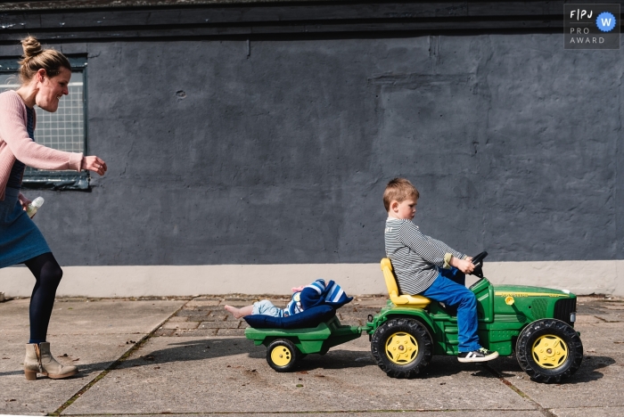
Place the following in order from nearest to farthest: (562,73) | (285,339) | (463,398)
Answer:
(463,398) → (285,339) → (562,73)

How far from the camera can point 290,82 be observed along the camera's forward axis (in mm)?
8375

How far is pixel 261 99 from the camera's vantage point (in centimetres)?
838

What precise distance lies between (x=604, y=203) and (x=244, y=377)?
5.47 meters

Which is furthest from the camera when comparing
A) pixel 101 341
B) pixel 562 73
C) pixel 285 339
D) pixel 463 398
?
pixel 562 73

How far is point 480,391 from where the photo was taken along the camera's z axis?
421 cm

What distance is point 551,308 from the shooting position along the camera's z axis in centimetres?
461

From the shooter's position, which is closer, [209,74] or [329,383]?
[329,383]

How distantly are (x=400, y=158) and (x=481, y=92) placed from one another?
1.24m

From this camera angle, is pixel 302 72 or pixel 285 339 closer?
pixel 285 339

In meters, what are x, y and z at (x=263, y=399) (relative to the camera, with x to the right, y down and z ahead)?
(-0.28, 1.11, 4.05)

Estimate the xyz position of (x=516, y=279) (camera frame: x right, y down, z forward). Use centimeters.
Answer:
(240, 83, 822)

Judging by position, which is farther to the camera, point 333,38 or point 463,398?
point 333,38

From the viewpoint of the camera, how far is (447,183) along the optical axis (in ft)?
27.2

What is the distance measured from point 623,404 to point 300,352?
2015 millimetres

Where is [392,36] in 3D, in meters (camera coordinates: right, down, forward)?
(0.96, -2.04, 8.34)

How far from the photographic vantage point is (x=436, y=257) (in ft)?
15.1

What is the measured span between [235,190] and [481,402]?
16.3 feet

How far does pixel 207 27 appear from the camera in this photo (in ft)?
27.5

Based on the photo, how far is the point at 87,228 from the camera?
843cm

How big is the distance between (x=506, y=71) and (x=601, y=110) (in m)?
1.20

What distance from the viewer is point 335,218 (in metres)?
8.34

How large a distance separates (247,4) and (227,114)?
1.31 metres
